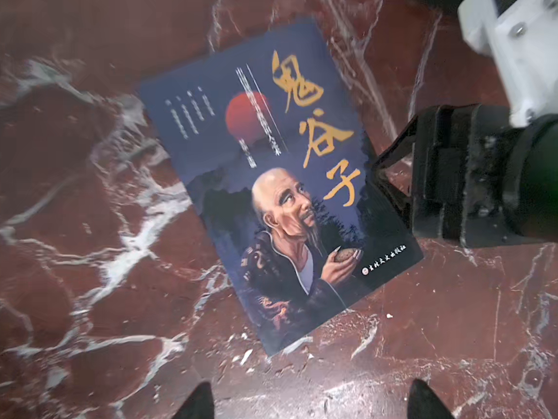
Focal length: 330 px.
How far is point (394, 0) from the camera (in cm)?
30.8
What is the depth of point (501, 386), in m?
0.307
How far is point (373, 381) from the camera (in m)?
0.276
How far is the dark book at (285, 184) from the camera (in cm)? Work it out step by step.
Actual size ≈ 20.9 cm
Edges: (224, 51), (343, 309)
Size in pixels = sqrt((343 - 224)^2 + (309 - 51)^2) = 284 px
Depth = focal length * actual size / size in pixels = 330 * 20.9 / 284 = 24.3 cm
